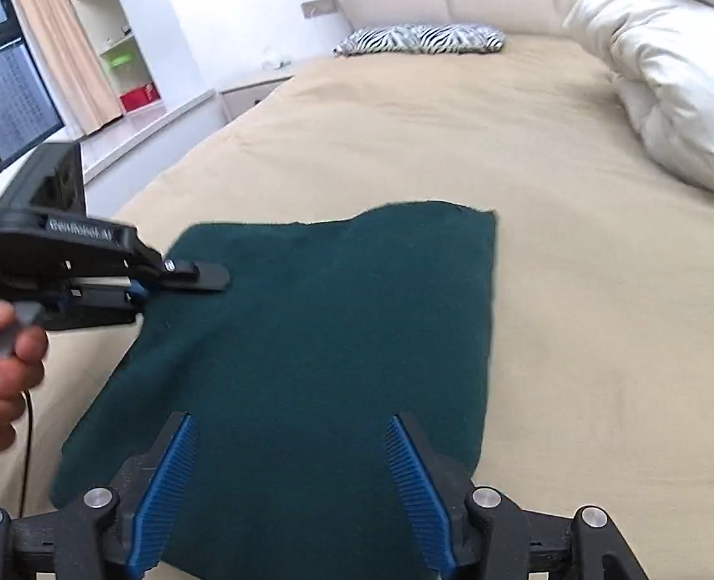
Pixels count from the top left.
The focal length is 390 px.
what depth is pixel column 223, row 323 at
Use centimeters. Approx. 22.5 cm
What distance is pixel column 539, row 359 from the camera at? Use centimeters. Approx. 21.9 cm
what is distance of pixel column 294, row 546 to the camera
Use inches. Approx. 5.5 in
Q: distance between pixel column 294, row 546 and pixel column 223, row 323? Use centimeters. Approx. 13.6 cm
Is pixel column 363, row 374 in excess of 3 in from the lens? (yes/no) Yes
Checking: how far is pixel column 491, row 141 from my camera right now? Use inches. Approx. 18.1 in
